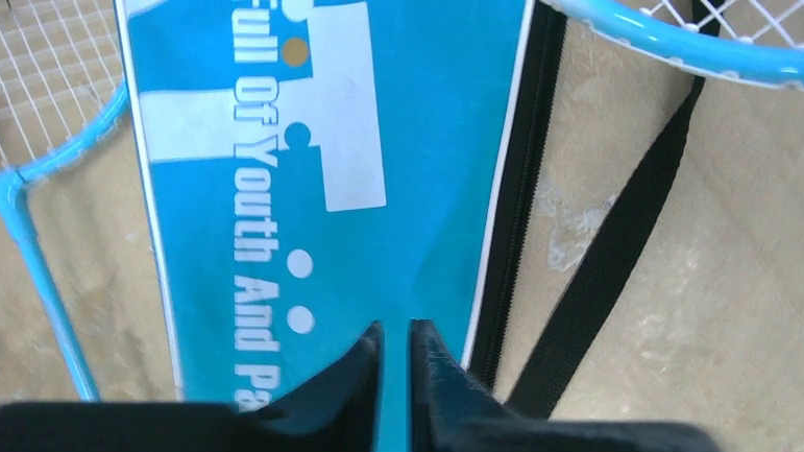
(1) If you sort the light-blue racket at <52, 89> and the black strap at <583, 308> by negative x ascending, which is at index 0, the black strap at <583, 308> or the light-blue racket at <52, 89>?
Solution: the black strap
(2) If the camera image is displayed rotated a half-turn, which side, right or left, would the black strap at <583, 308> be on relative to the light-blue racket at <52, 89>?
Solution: left
